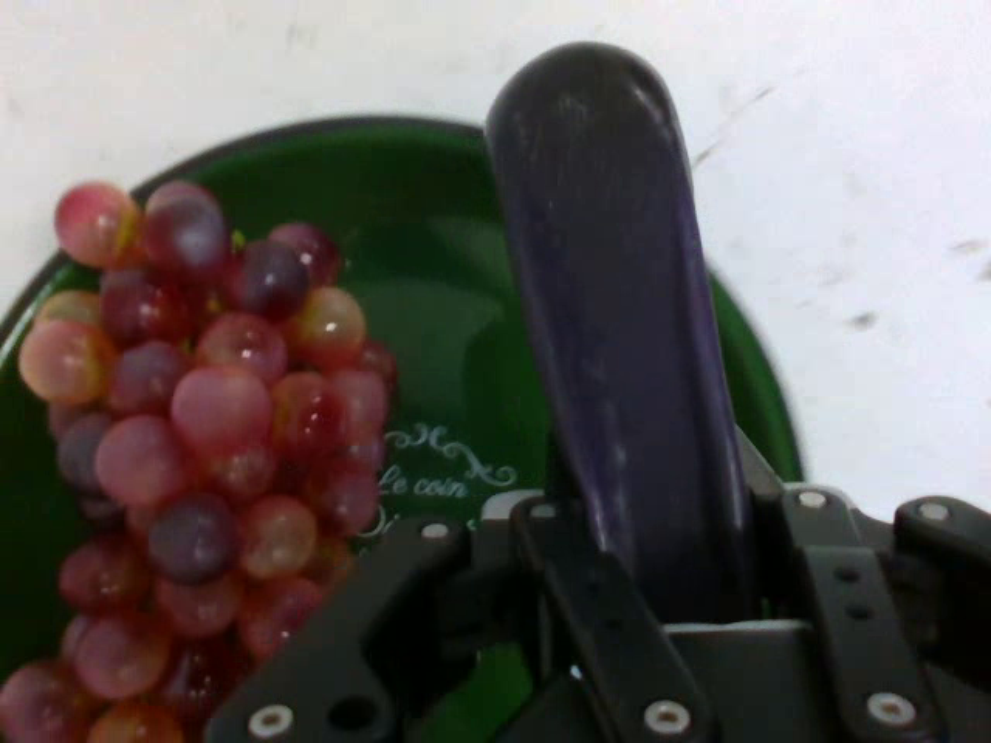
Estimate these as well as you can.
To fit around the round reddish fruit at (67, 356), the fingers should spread 0.020 m.
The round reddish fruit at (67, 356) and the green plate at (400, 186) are 0.095 m apart.
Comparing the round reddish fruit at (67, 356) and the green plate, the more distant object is the green plate.
